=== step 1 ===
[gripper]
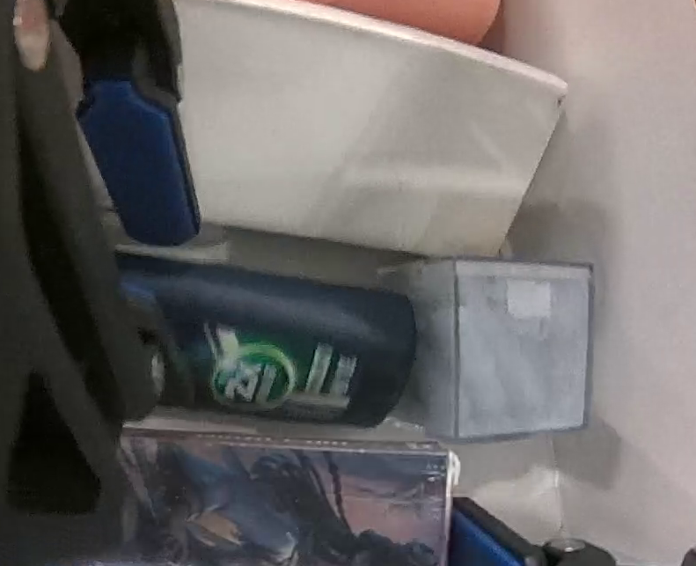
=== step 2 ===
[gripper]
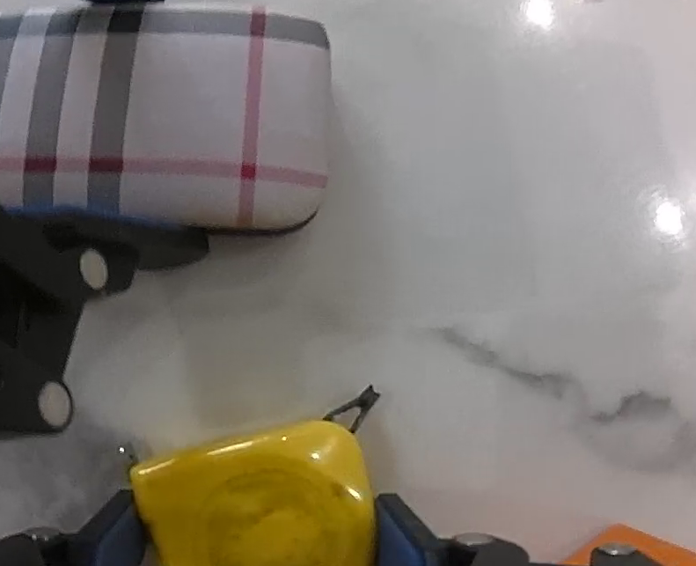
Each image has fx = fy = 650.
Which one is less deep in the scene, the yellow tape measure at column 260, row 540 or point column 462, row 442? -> the yellow tape measure at column 260, row 540
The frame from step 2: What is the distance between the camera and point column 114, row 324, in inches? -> 7.0 inches
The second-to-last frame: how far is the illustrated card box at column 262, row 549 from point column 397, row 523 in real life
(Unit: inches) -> 1.1 inches
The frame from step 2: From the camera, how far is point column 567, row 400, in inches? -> 7.5 inches
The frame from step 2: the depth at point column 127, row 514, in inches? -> 4.6 inches
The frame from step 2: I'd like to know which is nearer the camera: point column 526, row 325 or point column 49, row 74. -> point column 49, row 74
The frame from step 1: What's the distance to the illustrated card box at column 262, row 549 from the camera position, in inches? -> 4.8 inches
